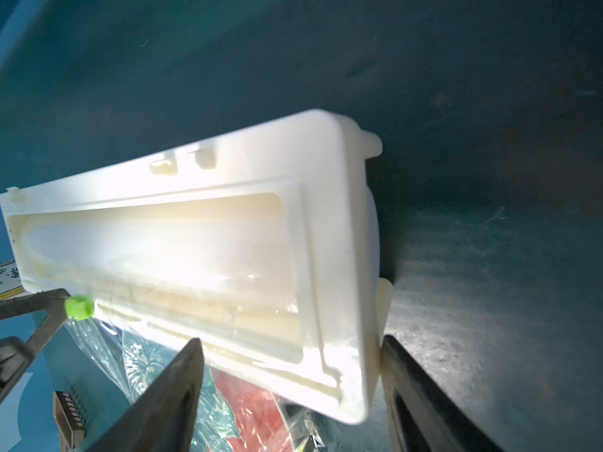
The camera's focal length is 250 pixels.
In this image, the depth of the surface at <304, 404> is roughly 96mm.
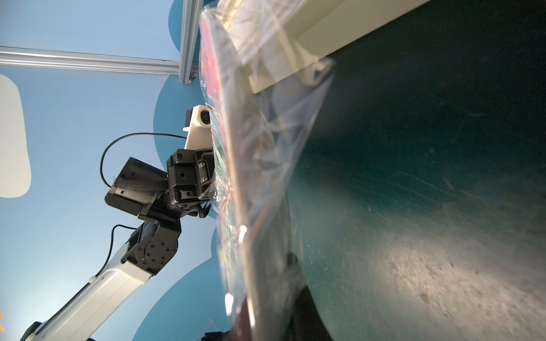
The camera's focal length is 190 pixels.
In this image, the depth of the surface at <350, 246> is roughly 191mm.
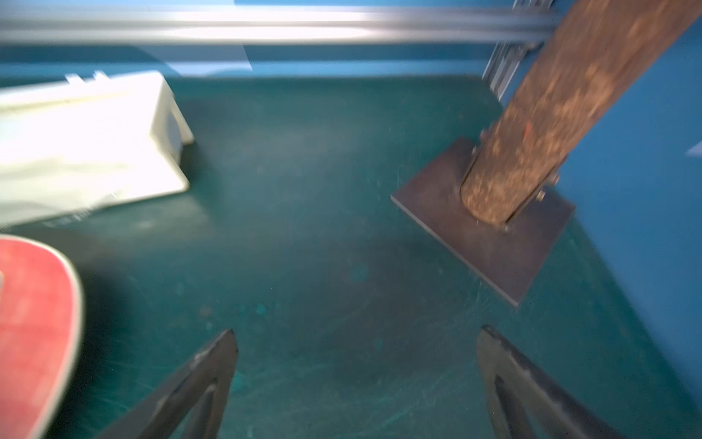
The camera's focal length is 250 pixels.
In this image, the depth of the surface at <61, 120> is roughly 224mm.
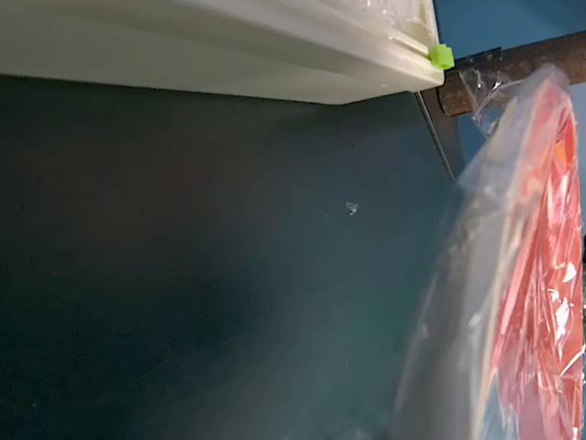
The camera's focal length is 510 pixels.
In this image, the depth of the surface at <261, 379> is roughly 240mm.
